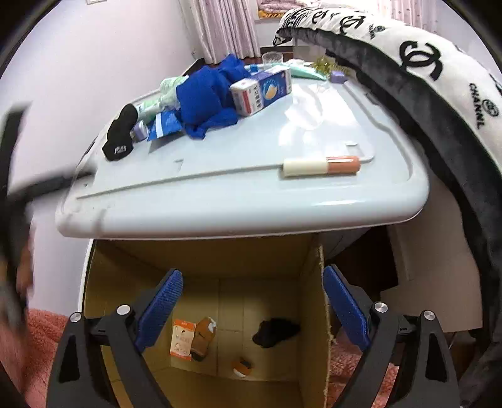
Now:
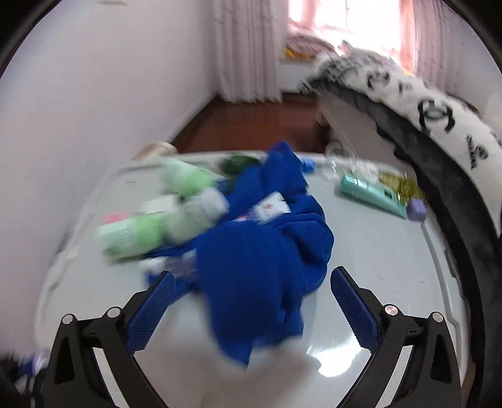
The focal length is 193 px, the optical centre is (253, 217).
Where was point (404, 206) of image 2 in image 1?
[326, 75]
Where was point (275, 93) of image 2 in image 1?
[253, 49]
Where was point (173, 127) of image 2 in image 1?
hidden
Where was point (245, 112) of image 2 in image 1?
hidden
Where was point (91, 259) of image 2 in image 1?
hidden
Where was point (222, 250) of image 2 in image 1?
[189, 81]
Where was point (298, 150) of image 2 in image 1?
hidden
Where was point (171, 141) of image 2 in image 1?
hidden
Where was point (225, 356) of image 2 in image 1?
[191, 139]
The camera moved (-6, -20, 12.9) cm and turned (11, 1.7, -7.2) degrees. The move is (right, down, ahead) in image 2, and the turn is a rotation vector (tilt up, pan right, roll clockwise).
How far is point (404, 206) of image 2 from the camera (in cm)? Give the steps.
In image 1: (326, 75)
Lens distortion: too large to triangulate
Depth ≈ 23.3 cm
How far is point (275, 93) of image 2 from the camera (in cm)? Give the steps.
In image 1: (253, 49)
Lens distortion: too large to triangulate
Depth ≈ 157.9 cm
